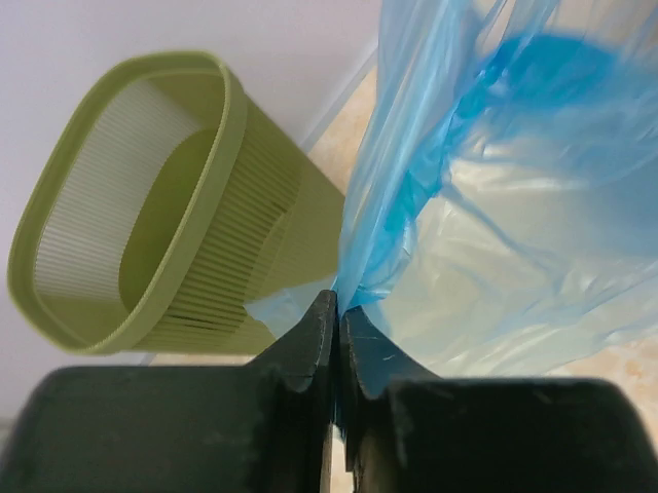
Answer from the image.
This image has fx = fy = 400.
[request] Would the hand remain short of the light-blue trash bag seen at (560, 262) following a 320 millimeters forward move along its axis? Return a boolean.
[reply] false
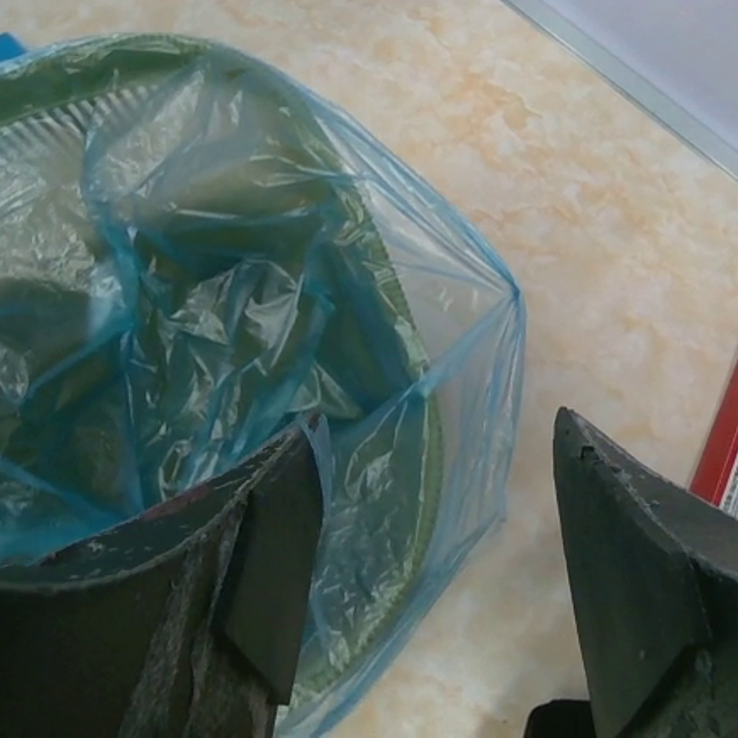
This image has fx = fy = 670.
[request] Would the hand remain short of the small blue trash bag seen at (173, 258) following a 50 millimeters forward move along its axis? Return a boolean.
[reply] true
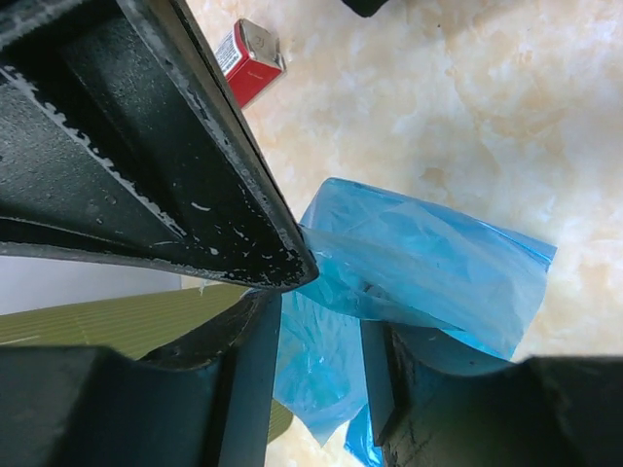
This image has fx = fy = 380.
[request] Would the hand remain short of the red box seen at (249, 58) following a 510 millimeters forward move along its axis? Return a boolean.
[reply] false
